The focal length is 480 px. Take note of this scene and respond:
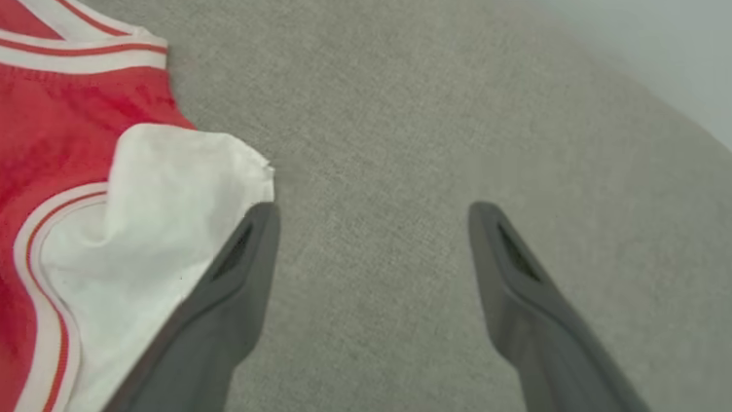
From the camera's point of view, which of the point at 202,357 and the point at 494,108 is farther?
the point at 494,108

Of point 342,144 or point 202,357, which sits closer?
point 202,357

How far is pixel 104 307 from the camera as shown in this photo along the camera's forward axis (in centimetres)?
18.3

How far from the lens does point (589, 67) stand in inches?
13.32

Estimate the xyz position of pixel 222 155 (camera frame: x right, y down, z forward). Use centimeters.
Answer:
(-6.1, -2.2, 20.2)

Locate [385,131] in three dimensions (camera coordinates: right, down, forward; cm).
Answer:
(1.1, -4.1, 25.6)

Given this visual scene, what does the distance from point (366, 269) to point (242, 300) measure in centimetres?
14.4

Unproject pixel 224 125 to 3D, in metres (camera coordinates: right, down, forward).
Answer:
(-0.069, -0.040, 0.229)

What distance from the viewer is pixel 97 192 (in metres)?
0.185

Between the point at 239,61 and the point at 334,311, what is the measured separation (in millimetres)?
135

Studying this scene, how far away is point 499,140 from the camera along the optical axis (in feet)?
0.919

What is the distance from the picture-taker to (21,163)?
0.186 m

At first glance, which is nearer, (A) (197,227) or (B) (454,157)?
(A) (197,227)

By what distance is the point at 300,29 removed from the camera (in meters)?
0.260

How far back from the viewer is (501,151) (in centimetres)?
27.8

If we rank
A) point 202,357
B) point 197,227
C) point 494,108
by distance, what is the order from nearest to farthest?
1. point 202,357
2. point 197,227
3. point 494,108

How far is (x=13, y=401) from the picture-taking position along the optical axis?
0.170 metres

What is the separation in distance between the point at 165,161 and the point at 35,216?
51 mm

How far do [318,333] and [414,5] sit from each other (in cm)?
20.9

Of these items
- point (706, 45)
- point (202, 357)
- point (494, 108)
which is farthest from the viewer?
point (706, 45)

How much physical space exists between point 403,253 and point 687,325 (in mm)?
189

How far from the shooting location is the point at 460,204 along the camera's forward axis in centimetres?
25.7

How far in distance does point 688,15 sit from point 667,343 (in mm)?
338
